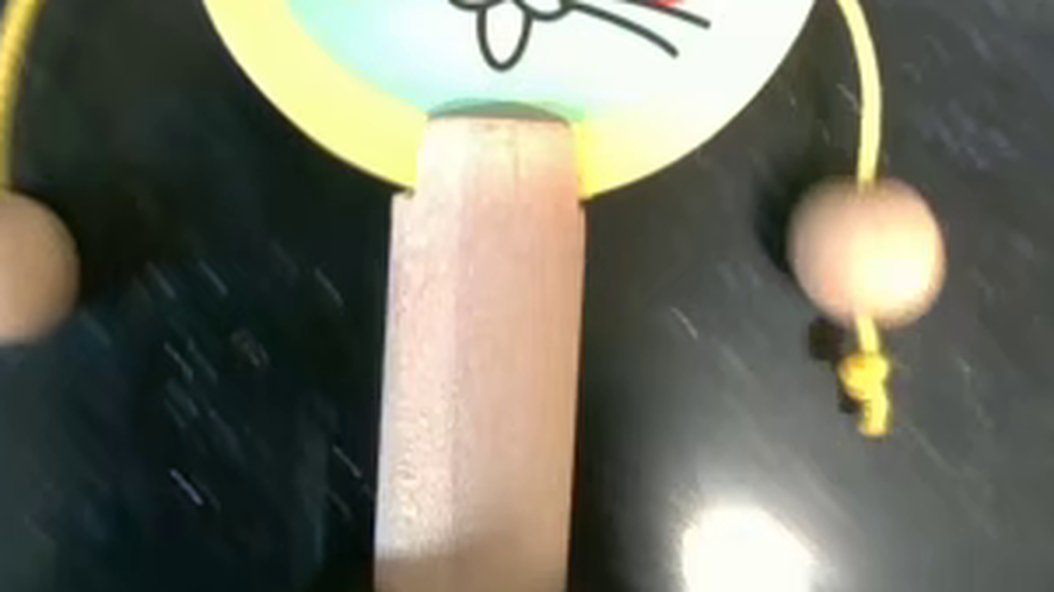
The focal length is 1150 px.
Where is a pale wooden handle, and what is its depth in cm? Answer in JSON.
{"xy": [484, 271], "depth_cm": 8.8}
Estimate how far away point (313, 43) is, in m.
0.090
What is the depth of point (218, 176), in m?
0.102
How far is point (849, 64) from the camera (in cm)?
10.5
